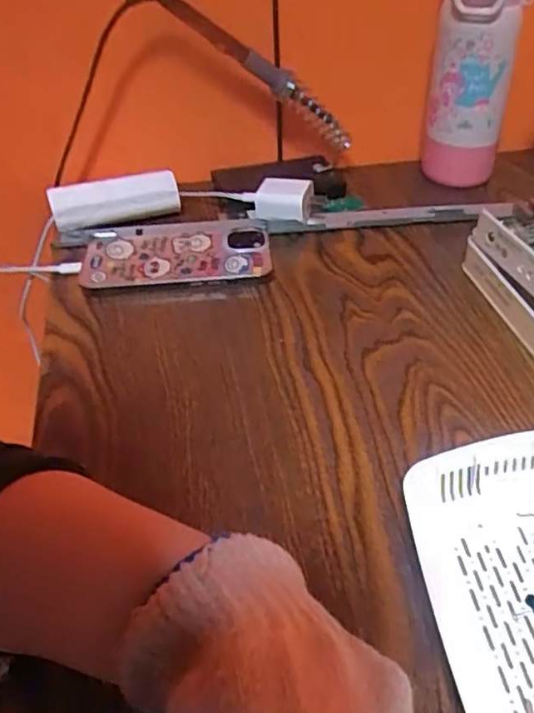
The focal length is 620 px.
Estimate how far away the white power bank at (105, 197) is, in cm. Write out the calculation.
Edge pixels: (51, 211), (179, 190)
Actual span: about 11.0 cm
Span in the image = sqrt((179 - 51)^2 + (211 - 190)^2) = 130 px
Distance = focal length * actual span / span in the image = 620 * 11.0 / 130 = 52.5 cm
